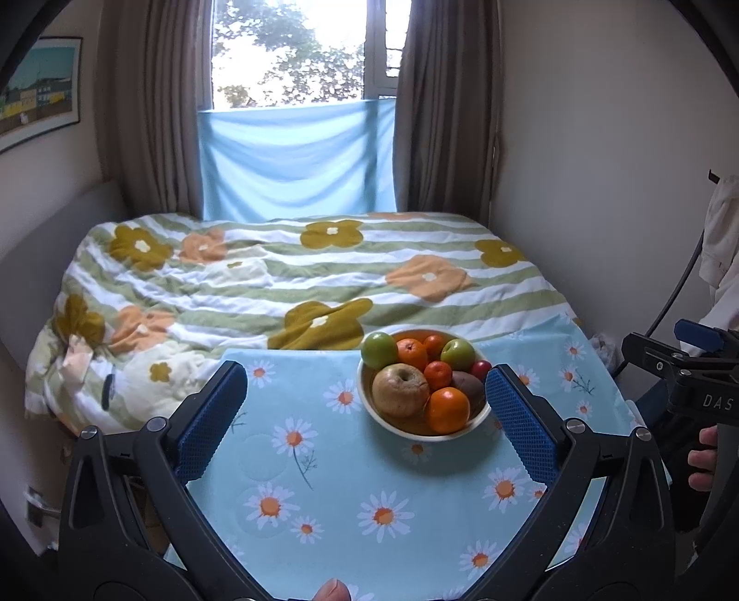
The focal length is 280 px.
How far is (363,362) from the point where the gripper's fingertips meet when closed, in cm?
28.0

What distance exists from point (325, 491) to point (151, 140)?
163.6cm

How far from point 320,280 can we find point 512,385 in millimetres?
883

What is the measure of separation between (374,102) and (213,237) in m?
1.08

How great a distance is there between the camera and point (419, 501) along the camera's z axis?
257 mm

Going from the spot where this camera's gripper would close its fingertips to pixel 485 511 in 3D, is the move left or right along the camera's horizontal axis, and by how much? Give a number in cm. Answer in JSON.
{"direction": "right", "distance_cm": 14.1}

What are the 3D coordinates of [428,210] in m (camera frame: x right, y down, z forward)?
(0.346, -0.409, 1.565)

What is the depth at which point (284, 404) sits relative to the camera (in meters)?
0.37

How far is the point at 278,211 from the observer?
155.9 centimetres

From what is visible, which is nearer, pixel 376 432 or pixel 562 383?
pixel 376 432

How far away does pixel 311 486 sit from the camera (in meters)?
0.27

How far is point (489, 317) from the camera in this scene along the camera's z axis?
78.6 centimetres

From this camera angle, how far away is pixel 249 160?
54.36 inches

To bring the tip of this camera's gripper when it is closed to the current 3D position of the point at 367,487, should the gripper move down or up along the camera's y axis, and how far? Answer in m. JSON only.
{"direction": "down", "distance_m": 0.211}

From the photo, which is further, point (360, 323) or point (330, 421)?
point (360, 323)

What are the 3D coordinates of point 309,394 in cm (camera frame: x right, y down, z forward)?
(-8.6, 16.5, 39.1)

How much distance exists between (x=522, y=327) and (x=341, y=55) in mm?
1554

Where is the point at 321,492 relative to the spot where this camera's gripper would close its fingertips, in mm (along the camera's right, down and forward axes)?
(-55, 215, 137)

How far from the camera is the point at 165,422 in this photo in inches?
2.49

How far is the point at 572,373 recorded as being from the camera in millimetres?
397

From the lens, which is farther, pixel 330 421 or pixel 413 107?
pixel 413 107

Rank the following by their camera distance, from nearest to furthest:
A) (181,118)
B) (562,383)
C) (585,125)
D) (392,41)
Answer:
(562,383) → (585,125) → (181,118) → (392,41)

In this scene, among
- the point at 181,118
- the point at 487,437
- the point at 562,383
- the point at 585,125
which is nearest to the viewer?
the point at 487,437

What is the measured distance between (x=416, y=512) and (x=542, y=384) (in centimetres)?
29.0

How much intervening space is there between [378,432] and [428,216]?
121.2 centimetres

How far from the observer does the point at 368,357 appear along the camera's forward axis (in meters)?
0.37

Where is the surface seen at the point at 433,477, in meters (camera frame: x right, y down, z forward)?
(0.081, 0.241, 0.283)
